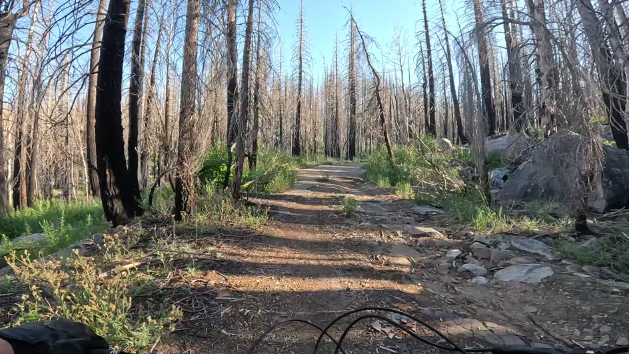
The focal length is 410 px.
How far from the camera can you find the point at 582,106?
506 cm

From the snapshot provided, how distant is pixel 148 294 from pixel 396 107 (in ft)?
49.0

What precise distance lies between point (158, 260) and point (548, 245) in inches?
194

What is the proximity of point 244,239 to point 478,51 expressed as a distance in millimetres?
5121

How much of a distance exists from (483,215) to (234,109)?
4772mm

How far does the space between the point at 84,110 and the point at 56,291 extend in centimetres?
1333

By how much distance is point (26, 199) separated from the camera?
15.5 m

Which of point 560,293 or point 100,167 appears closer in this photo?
point 560,293

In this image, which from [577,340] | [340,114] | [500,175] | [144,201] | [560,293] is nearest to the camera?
[577,340]

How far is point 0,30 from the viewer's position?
12.9 feet

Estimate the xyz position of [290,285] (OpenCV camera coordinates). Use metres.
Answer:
(-0.25, 1.12, 4.17)

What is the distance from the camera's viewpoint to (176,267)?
414 centimetres

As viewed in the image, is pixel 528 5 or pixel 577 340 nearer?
pixel 577 340

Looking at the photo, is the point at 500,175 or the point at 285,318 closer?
the point at 285,318

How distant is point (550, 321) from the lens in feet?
11.9

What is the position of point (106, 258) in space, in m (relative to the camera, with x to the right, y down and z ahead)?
(-2.12, 0.83, 4.03)

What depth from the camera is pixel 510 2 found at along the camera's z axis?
20.1 ft

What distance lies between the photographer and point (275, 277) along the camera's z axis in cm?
435

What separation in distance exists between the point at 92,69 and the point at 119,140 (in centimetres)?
119

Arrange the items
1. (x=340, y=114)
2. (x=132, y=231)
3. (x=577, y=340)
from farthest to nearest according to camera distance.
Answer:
(x=340, y=114) → (x=132, y=231) → (x=577, y=340)

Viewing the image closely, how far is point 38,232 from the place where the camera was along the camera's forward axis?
903 cm

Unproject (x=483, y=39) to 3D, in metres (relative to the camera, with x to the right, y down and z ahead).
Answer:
(2.49, -2.04, 6.30)

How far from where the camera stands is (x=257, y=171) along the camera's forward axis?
11.5m
